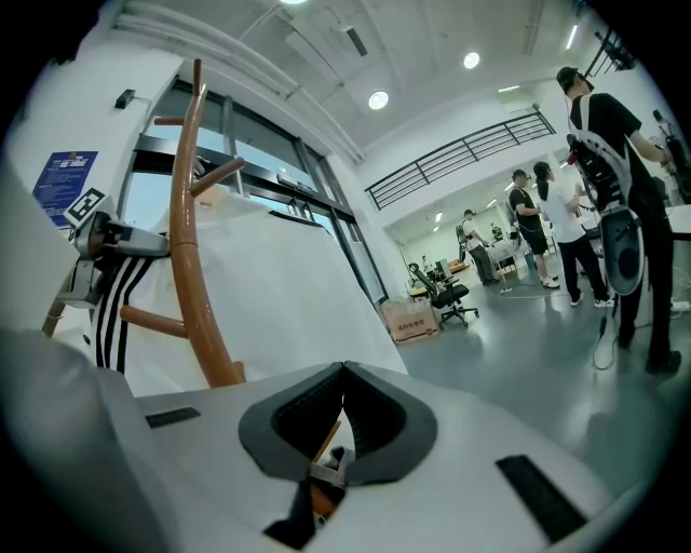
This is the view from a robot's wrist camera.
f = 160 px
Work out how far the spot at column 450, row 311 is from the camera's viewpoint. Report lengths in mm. Around 2441 millimetres.
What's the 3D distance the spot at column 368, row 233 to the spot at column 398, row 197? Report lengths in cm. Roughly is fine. I get 175 centimetres.
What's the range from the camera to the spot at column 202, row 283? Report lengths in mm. Its depth is about 140 millimetres.
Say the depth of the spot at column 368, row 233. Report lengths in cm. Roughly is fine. Maybe 343 centimetres.
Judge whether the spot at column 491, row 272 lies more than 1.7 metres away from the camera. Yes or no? yes
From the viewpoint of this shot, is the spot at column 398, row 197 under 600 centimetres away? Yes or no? yes
